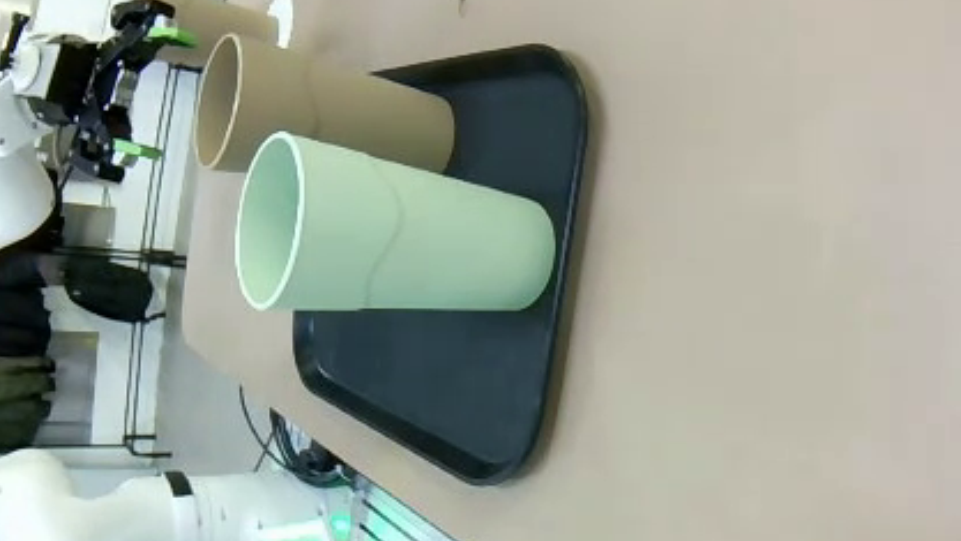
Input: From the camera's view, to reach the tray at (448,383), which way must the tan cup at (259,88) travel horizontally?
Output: right
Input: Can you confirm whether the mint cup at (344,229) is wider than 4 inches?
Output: nope
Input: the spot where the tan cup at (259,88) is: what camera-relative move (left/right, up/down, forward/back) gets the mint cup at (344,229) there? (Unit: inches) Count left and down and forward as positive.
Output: [2.5, -3.8, 3.2]
